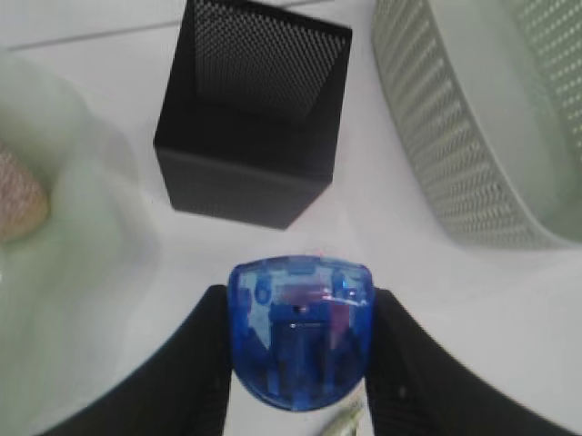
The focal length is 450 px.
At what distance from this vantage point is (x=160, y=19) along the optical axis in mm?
293

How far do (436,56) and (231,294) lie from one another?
180 mm

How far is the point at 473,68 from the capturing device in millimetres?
336

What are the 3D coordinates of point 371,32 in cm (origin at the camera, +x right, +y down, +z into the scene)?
(5.7, -12.4, 32.5)

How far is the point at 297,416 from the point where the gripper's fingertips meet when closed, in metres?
0.16

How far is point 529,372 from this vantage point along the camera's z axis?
29.2cm

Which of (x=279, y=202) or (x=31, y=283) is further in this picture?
(x=31, y=283)

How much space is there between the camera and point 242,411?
9.91 inches

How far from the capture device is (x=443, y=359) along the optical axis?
0.08 m

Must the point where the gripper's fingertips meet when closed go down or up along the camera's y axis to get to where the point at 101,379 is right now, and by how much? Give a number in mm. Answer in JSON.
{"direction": "down", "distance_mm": 62}

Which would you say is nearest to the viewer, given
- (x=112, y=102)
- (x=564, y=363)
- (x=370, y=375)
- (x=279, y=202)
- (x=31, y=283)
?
(x=370, y=375)

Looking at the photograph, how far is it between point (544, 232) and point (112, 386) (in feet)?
0.76

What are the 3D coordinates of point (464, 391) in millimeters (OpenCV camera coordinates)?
(28, 30, 73)

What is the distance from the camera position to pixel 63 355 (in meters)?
0.24

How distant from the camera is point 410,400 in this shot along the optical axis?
0.08 metres

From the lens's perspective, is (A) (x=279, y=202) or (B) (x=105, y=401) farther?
(A) (x=279, y=202)

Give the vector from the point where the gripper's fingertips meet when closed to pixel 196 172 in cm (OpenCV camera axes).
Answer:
(-4.2, -4.5, 6.7)

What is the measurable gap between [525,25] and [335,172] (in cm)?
19.1

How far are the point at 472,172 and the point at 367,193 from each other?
0.08 metres

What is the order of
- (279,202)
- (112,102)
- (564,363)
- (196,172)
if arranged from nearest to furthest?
(196,172) → (279,202) → (112,102) → (564,363)

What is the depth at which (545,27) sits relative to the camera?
326mm

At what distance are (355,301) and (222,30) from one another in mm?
136

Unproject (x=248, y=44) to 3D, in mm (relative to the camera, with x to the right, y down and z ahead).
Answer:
(-19, -69, 195)

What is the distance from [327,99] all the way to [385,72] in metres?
0.12

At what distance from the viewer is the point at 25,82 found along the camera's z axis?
22.6 cm

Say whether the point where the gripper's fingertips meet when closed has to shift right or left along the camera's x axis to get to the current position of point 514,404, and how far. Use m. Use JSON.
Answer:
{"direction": "right", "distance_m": 0.032}

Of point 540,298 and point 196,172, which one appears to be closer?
point 196,172
